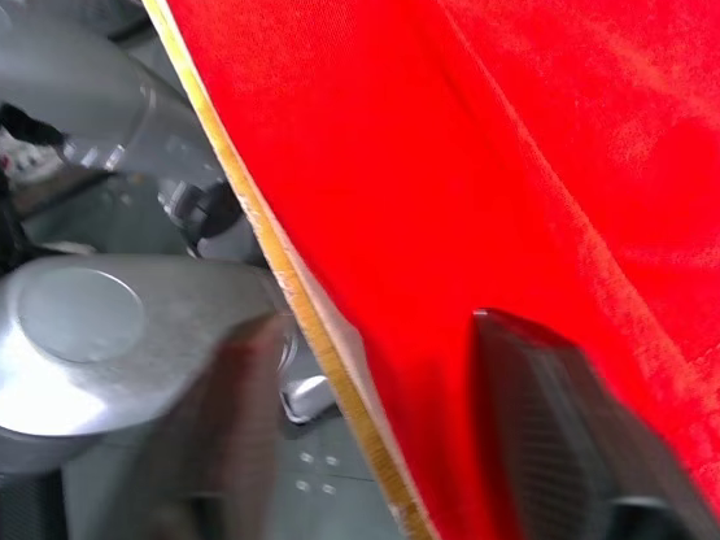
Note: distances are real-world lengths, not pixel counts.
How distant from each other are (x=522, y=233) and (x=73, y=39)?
38.5 centimetres

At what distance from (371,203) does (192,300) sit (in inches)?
7.52

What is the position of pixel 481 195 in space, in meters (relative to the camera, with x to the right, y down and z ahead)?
(0.027, -0.017, 0.114)

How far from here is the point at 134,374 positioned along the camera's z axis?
0.780 feet

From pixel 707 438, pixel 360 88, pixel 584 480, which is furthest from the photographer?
pixel 360 88

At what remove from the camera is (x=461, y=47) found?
0.398ft

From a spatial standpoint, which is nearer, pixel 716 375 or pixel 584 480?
pixel 584 480

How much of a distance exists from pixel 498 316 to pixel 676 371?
0.138 ft

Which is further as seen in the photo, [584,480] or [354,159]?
[354,159]

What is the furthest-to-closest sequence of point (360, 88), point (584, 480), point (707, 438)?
1. point (360, 88)
2. point (707, 438)
3. point (584, 480)

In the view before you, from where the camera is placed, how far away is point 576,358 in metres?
0.074

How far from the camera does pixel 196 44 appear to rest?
11.7 centimetres

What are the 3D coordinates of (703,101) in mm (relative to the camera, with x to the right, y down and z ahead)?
(77, -38, 113)

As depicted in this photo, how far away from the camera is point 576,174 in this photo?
0.369 ft

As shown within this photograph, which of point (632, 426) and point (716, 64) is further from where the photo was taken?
point (716, 64)

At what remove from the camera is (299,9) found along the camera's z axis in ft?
0.408

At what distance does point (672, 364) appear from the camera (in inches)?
3.91

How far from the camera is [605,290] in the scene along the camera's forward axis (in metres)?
0.104

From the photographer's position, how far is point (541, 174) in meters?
0.113

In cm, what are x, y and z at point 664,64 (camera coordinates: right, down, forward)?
(7.1, -4.8, 11.7)

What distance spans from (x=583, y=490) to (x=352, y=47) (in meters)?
0.106

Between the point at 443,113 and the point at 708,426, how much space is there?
8.5cm

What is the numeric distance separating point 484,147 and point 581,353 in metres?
0.059
